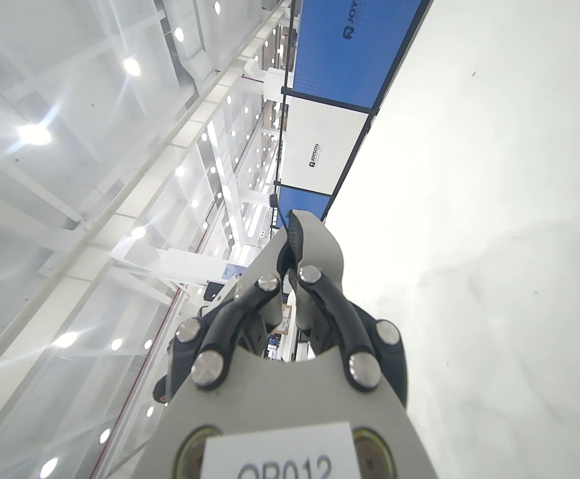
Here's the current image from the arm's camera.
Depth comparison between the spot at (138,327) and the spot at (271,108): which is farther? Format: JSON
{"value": "spot at (271,108)"}
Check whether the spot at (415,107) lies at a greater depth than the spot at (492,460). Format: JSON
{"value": true}
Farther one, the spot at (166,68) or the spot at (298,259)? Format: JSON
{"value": "spot at (166,68)"}
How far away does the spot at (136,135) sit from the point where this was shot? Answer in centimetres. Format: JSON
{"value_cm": 337}
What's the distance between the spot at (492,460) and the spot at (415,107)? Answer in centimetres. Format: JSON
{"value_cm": 33}
